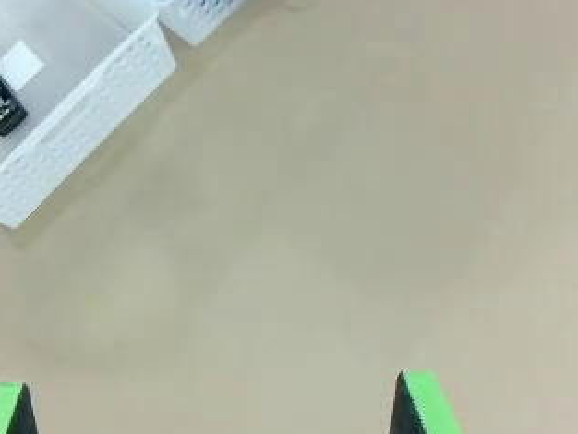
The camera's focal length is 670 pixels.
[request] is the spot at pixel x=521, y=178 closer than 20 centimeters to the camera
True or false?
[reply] false
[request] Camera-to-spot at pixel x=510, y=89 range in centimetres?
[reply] 46.9 centimeters
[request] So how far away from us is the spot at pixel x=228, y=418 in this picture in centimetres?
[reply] 42.9 centimeters
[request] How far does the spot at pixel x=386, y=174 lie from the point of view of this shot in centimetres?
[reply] 46.6 centimeters
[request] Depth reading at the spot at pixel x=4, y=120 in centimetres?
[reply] 54.6 centimeters
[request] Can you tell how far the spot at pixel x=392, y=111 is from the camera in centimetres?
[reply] 48.2 centimeters
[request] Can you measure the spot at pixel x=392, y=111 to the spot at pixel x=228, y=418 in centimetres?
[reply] 24.4 centimeters
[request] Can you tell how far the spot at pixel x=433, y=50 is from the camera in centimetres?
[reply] 49.4 centimeters
